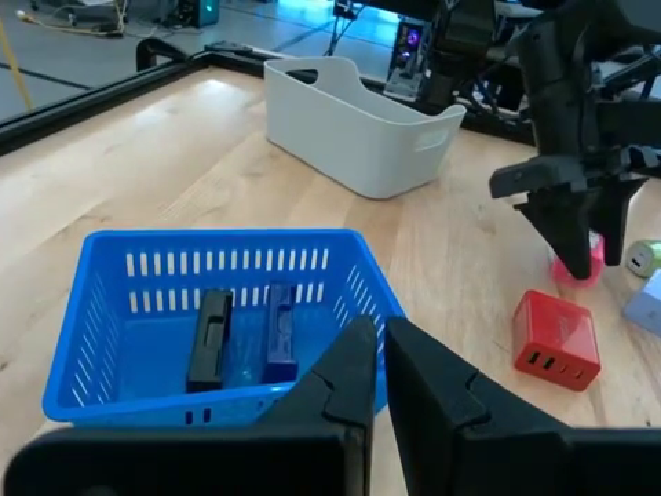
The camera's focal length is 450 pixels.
Question: What's the depth to pixel (179, 365) in inches?
Answer: The camera is 9.7 inches from pixel (179, 365).

Question: how much further is pixel (57, 91) than pixel (254, 212) from the cam
I need it in inches.
Answer: Pixel (57, 91) is farther by 91.4 inches.

Question: At what distance from the camera does pixel (452, 87) appear in inches?
Answer: About 26.4 inches.

Question: what is distance of pixel (576, 281) to the camera
I need it in inches.
Answer: 14.8 inches or so.

Question: Determine the distance from pixel (452, 87) to pixel (576, 281). I need it in inches.
Answer: Roughly 15.7 inches.

Question: Tell me if pixel (211, 160) is nearer to the camera than 10 inches.
Answer: no

Question: How far into the scene is pixel (150, 356), counting from the camera in inches?
Answer: Roughly 9.7 inches from the viewpoint.

